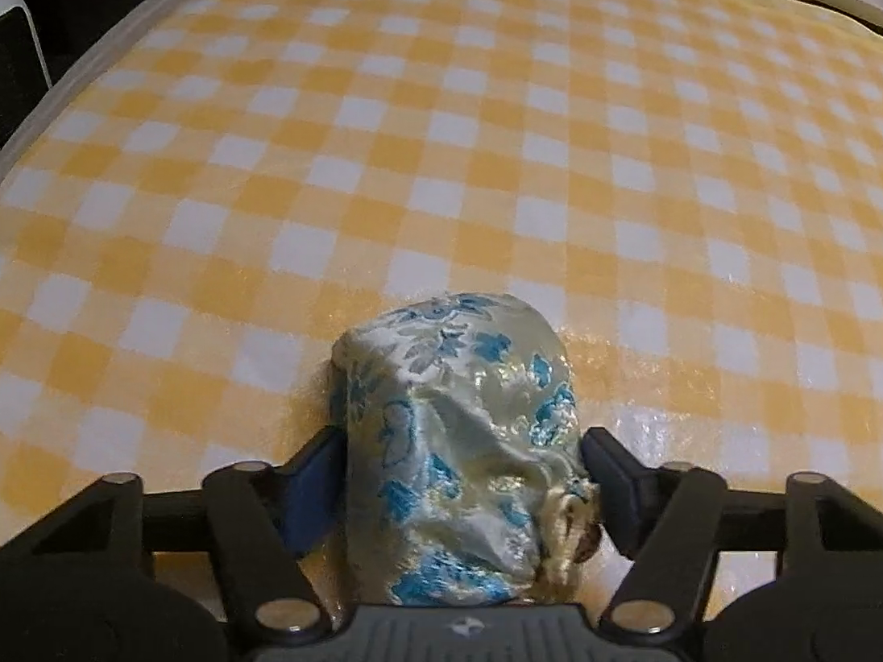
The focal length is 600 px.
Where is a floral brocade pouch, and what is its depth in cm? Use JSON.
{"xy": [459, 454], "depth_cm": 11.4}
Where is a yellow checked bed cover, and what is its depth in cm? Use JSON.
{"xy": [467, 132], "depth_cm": 24.5}
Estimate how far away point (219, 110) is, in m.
0.23
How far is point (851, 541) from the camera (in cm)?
7.5
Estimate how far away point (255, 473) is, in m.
0.10
